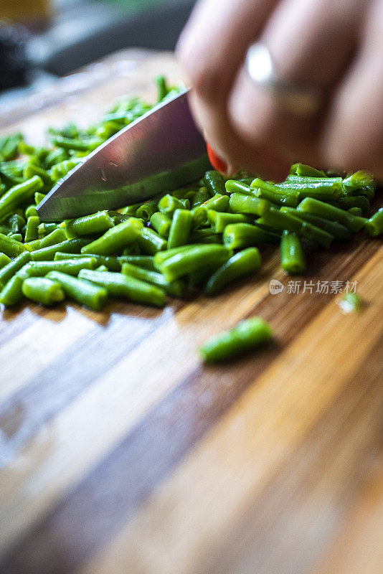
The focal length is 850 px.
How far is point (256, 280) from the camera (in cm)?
30.2
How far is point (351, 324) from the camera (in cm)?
27.5
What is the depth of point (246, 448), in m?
0.246
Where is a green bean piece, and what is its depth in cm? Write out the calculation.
Location: (126, 287)
Endpoints: (79, 272), (164, 300)
Apparent span = √((164 − 79)² + (300 − 272)²) = 89 px
Actual span ≈ 3.1 cm
Distance from the camera = focal length × actual span ÷ apparent span = 850 × 3.1 ÷ 89 = 29.6 cm
